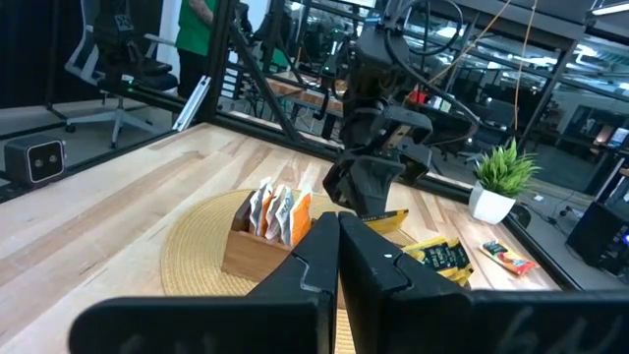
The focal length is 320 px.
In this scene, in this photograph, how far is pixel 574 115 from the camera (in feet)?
12.92

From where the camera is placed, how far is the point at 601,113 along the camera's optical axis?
3.87 meters

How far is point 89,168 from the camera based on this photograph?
0.44m

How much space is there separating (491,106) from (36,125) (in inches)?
180.79

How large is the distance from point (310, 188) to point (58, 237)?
372 millimetres

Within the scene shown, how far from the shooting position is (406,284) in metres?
0.06

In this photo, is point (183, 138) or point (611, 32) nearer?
point (183, 138)

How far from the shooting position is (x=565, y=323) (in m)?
0.04

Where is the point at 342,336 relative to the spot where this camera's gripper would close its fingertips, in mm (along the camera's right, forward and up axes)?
(17, 186, -129)

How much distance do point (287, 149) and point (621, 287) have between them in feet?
11.79

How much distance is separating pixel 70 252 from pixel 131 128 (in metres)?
2.91

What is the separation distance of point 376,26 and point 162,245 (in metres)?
0.33

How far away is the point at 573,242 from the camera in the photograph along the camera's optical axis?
321.6 cm

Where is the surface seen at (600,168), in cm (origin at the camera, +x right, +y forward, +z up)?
(362.2, 398.4, 10.9)

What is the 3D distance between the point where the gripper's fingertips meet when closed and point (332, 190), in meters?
0.30

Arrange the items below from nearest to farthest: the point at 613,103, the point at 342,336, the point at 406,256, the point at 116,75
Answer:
1. the point at 406,256
2. the point at 342,336
3. the point at 116,75
4. the point at 613,103

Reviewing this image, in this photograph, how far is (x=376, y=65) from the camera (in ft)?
1.11

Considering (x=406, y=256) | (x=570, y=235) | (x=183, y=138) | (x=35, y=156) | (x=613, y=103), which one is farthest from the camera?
(x=613, y=103)

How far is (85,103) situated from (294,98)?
244.2cm

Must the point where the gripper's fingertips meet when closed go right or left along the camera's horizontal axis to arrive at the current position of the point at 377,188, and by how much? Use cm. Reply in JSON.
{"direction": "right", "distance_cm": 6.0}

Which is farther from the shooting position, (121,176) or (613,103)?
(613,103)

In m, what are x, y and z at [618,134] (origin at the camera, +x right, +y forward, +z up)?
(3.738, 3.865, 0.526)

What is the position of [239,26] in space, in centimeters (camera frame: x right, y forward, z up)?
(-17.1, 74.3, 35.3)

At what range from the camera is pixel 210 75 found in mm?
723

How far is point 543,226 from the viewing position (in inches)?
140.86

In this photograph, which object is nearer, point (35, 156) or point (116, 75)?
point (35, 156)

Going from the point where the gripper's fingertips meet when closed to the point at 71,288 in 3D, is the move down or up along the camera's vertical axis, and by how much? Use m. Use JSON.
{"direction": "down", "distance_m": 0.075}
